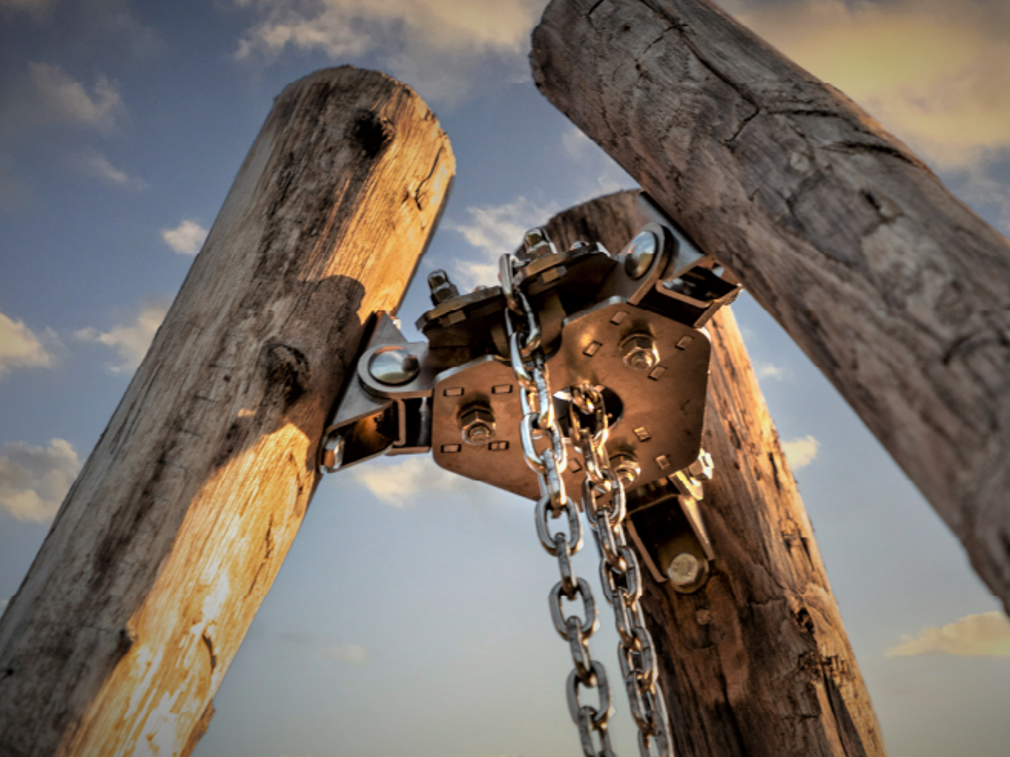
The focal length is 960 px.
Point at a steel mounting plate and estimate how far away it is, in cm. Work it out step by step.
Location: (597, 363)
Endpoints: (432, 433), (708, 369)
Apparent size = √((708 - 432)² + (433 - 369)²) = 283 px
Actual size ≈ 25.8 cm
Distance from the camera = focal length × actual size / apparent size = 960 × 25.8 / 283 = 87.5 cm
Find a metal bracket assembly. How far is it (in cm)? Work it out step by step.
Location: (580, 346)
Endpoints: (347, 386), (706, 376)
Apparent size = √((706 - 347)² + (386 - 376)²) = 359 px
Actual size ≈ 32.0 cm
Distance from the camera = focal length × actual size / apparent size = 960 × 32.0 / 359 = 85.6 cm
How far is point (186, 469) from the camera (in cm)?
74.6
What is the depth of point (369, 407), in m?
0.847
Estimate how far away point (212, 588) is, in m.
0.735
